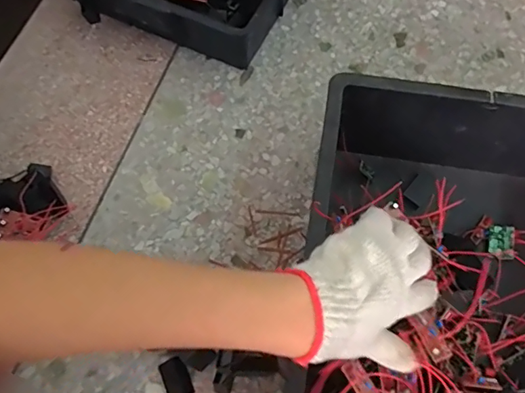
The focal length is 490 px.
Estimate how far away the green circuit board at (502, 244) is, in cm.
65.6
